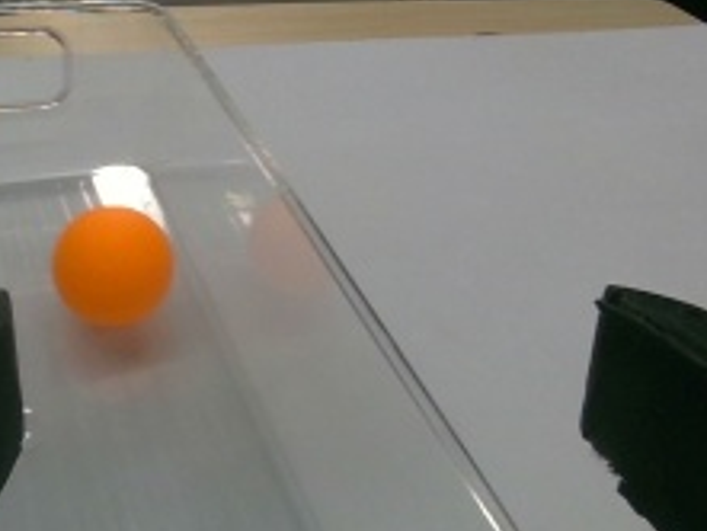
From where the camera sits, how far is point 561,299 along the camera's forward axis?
315 millimetres

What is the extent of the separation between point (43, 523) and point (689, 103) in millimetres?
469

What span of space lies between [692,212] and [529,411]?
0.19 metres

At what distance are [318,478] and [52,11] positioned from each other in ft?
0.62

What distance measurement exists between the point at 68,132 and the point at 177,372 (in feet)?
0.49

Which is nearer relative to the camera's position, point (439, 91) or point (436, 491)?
point (436, 491)

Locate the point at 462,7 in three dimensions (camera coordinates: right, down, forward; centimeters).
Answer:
(8.6, -21.1, 59.7)

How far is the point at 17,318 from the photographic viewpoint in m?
0.23

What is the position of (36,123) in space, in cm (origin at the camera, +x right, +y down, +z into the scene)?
(-15.1, -6.9, 31.3)

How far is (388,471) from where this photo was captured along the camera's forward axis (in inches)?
8.95

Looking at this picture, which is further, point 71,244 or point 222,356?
point 222,356

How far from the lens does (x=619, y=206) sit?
383 mm

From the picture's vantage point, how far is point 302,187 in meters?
0.33

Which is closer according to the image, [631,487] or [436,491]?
[631,487]

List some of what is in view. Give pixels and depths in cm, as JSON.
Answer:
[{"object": "orange ball", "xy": [110, 267], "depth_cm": 21.2}]

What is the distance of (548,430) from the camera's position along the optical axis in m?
0.26

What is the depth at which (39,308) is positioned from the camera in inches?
9.30

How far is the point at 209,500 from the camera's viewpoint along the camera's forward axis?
203mm
